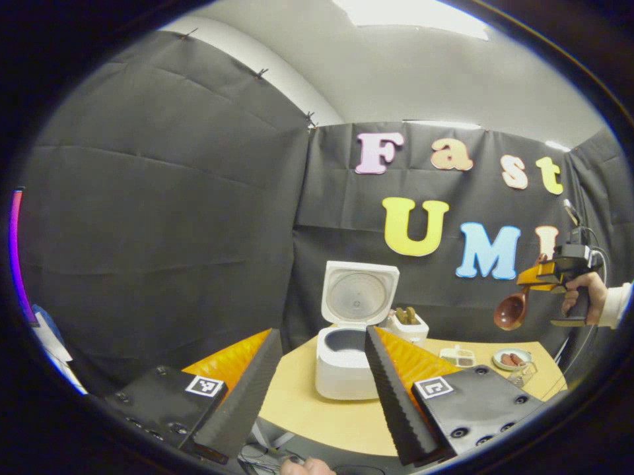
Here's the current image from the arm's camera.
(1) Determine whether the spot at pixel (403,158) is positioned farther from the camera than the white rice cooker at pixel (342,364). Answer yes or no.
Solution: yes
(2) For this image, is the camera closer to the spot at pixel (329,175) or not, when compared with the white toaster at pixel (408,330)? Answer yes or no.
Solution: no
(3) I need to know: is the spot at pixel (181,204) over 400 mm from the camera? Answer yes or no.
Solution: yes
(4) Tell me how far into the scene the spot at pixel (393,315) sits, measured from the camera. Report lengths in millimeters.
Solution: 797 mm
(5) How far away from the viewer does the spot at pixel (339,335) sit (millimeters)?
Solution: 655 mm
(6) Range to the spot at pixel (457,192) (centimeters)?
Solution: 92.8 cm
